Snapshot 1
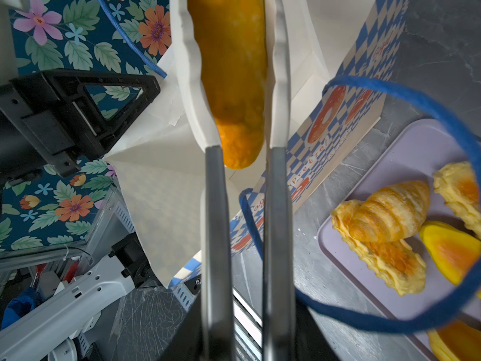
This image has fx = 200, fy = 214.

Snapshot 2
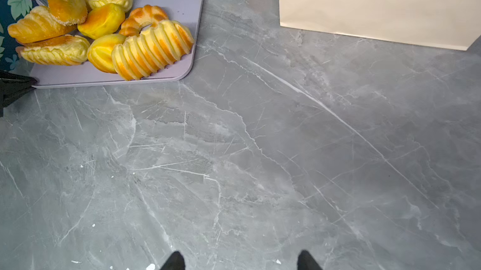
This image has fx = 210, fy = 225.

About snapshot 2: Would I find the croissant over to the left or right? left
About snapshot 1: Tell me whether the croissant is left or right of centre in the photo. right
